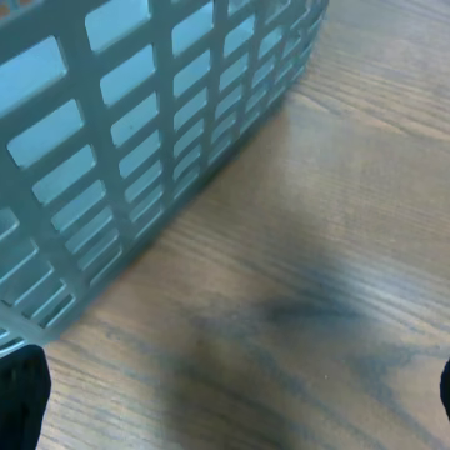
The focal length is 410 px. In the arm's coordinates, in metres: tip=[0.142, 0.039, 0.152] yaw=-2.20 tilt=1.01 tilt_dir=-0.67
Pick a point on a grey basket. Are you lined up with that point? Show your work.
Grey basket: at (53, 154)
Where the gripper would land if lowered vertically: (220, 429)
Offset right in the image ≈ -0.063 m
Offset up in the image ≈ 0.069 m
Image right, in the arm's axes = (cos(yaw), sin(yaw)) = (cos(-2.20), sin(-2.20)) = (-0.589, -0.808)
Image up, in the arm's axes = (-sin(yaw), cos(yaw)) = (0.808, -0.589)
Move = offset right × image right + offset up × image up = -0.063 × (-0.589, -0.808) + 0.069 × (0.808, -0.589) = (0.093, 0.010) m
New position = tip + move = (0.142, 0.039) + (0.093, 0.010) = (0.235, 0.049) m
Distance to move = √(0.093² + 0.010²) = 0.094 m
Lined up (within 0.02 m)? 0.094 ≥ 0.02, so no
